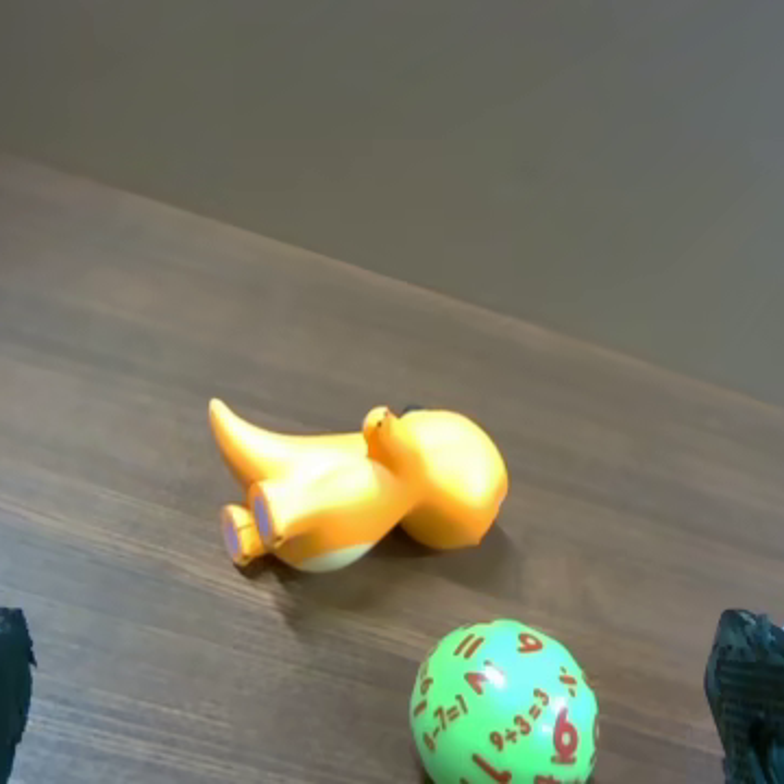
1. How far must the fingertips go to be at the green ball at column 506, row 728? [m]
0.152m
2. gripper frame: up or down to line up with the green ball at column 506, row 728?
down
